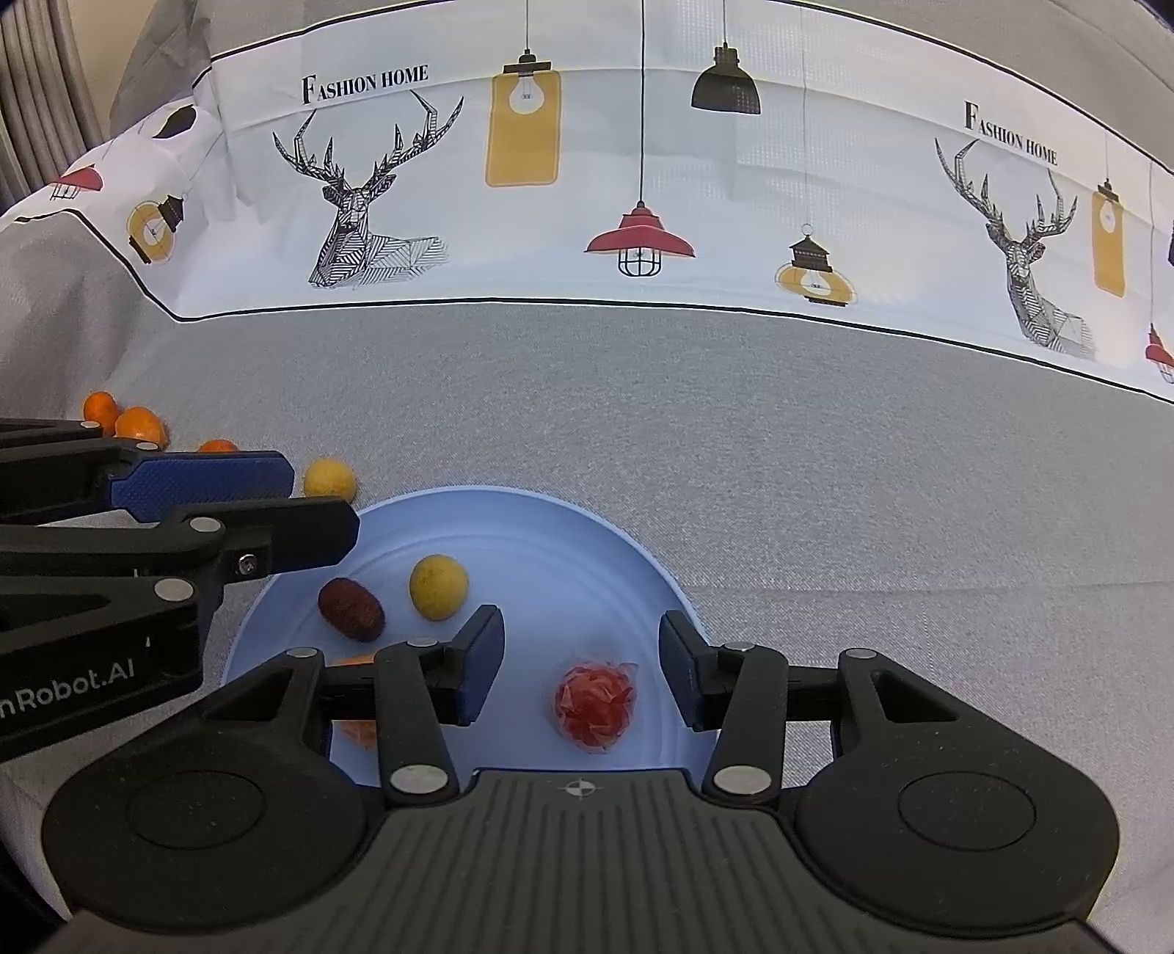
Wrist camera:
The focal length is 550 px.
If someone pokes the left side of the orange seen at <136, 422> from the camera's perspective, does it slide closer or farther with respect to the yellow fruit seen at <438, 588>?
closer
If I tell a helper to swap the orange seen at <136, 422> with the yellow fruit seen at <438, 588>, in which direction would they carry the orange seen at <136, 422> across the image, left or right?
right
